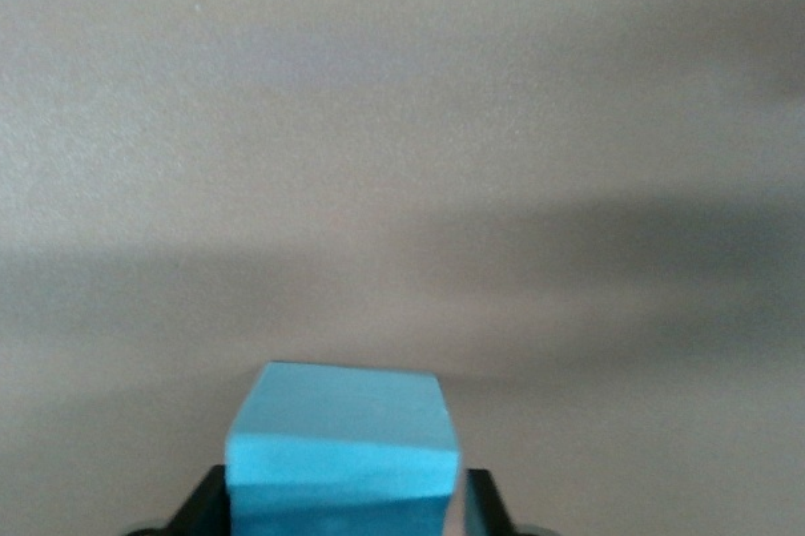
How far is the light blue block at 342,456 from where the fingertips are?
Around 4.6 cm

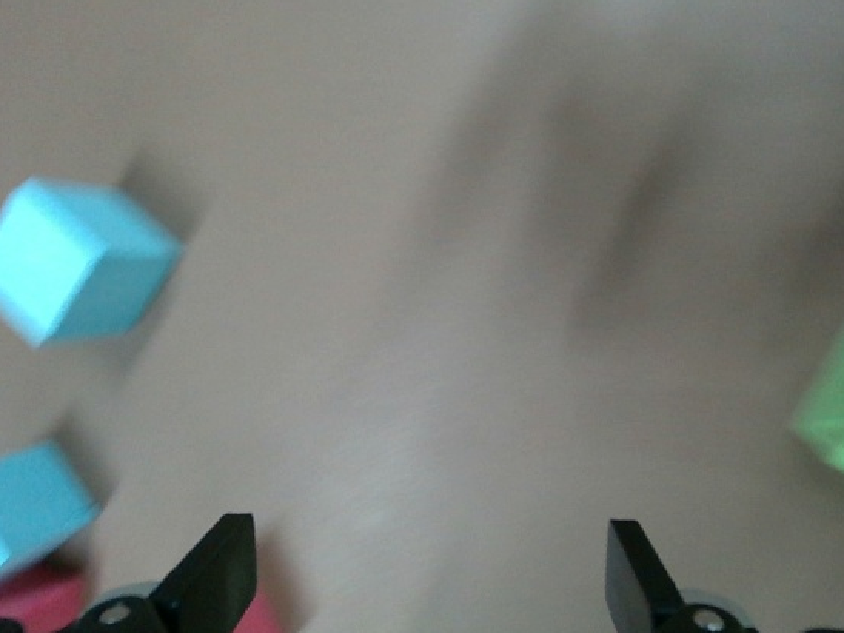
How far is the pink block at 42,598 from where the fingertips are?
Around 34.7 cm

